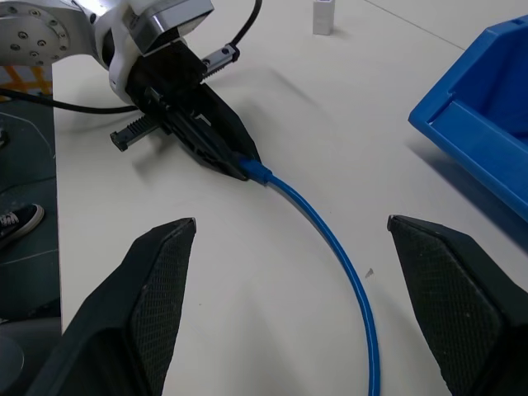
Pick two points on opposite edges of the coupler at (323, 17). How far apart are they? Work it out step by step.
Actual size ≈ 2.1 cm
Endpoints: (313, 17), (333, 17)
Apparent size = 333 − 313 = 20 px
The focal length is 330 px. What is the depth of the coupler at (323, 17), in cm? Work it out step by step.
Distance from the camera = focal length × actual size ÷ apparent size = 330 × 2.1 ÷ 20 = 34.6 cm
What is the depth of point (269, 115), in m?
0.28
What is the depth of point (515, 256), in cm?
18.0
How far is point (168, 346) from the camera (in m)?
0.07
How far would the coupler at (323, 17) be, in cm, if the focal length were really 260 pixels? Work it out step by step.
Distance from the camera = focal length × actual size ÷ apparent size = 260 × 2.1 ÷ 20 = 27.3 cm
